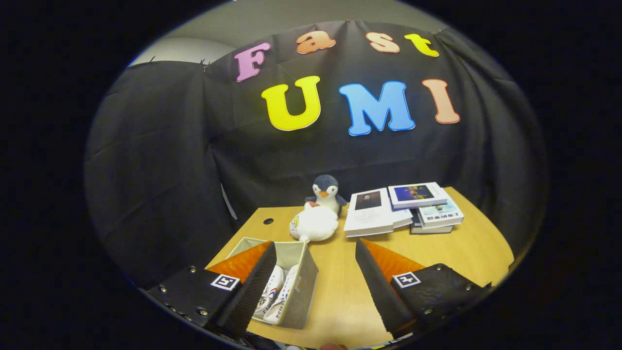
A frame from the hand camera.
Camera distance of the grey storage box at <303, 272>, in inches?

about 12.0in

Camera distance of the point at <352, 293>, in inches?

about 12.5in

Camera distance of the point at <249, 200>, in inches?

about 40.5in

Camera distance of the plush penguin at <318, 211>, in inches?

about 22.9in

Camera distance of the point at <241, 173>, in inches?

about 38.2in

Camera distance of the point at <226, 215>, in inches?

about 40.3in

